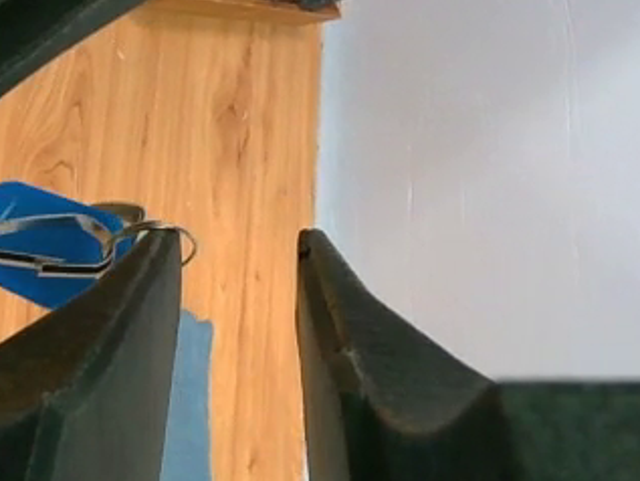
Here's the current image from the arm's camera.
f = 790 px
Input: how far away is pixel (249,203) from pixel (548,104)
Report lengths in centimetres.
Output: 28.8 centimetres
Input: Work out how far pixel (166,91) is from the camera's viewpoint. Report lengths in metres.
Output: 0.568 metres
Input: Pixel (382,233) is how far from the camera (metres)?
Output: 0.772 metres
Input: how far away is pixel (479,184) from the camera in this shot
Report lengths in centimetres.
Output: 73.7 centimetres
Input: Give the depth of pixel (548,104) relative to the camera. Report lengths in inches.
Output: 28.3 inches
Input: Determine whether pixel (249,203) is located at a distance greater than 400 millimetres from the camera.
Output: yes
